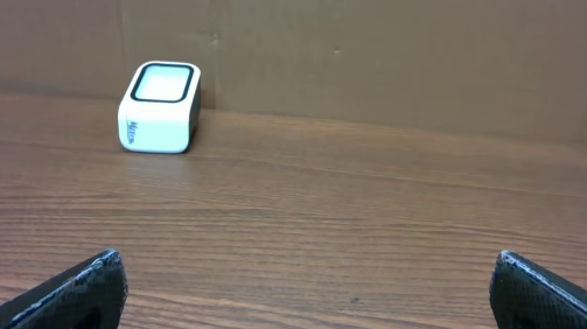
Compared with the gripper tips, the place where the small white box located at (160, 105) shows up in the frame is higher.
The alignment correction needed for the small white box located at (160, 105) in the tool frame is 18.7cm to the left and 9.6cm down.
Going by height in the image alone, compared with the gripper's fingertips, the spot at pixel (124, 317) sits lower.
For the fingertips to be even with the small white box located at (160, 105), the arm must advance 37.6cm.
